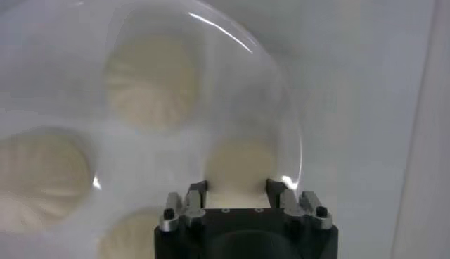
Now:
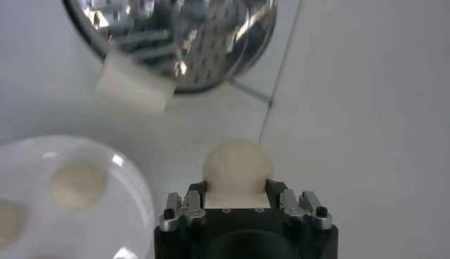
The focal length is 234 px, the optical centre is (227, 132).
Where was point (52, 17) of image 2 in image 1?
out of view
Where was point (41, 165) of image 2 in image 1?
[91, 63]
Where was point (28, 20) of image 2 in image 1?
out of view
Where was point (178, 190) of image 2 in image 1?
[322, 78]
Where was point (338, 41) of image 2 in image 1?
out of view
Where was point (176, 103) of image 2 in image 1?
out of view
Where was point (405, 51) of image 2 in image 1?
out of view
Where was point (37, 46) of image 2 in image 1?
out of view
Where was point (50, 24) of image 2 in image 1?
out of view
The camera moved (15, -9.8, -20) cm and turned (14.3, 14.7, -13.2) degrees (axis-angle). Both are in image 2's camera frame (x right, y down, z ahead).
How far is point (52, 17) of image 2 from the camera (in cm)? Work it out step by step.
In image 1: out of view, so can't triangulate
Estimated depth ≈ 40.4 cm
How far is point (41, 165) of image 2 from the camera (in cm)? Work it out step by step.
In image 1: (91, 63)
Lens distortion: small
With the camera's turn undone = (91, 63) rotated by (-14.3, -14.7, 13.2) degrees = (25, 76)
Shift in y = 76 - 165 = -89 px
Pixels from centre = 76 - 132 = -56 px
Depth = (focal length * move down - pixels from centre * move ahead) / shift = (234 * (-9.8) - (-56) * (-20)) / (-89) = (-2293.2 - 1120) / (-89) = -3413.2 / (-89) = 38.4 cm
